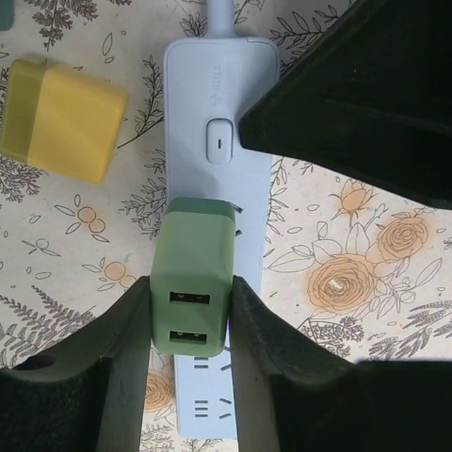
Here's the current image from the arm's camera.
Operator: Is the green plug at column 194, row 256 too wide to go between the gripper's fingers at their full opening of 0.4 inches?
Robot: yes
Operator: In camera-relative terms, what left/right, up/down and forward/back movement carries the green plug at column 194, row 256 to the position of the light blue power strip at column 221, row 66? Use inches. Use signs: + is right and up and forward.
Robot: (0.4, 2.7, 0.9)
